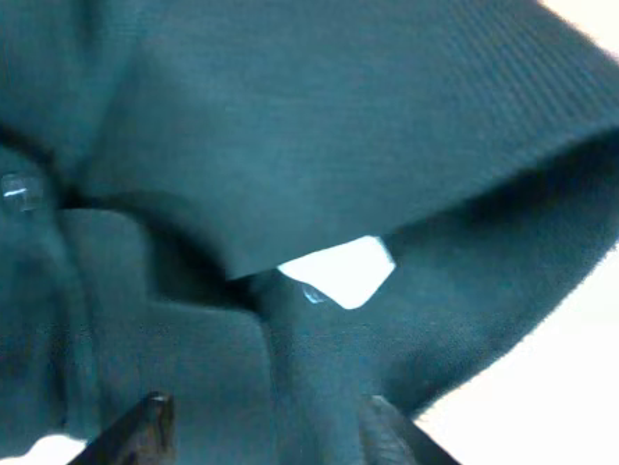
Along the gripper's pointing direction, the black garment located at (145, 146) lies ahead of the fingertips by sixty-seven millimetres.
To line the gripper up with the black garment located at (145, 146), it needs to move thirty-seven millimetres left.
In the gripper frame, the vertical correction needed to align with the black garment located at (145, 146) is forty-two millimetres up.
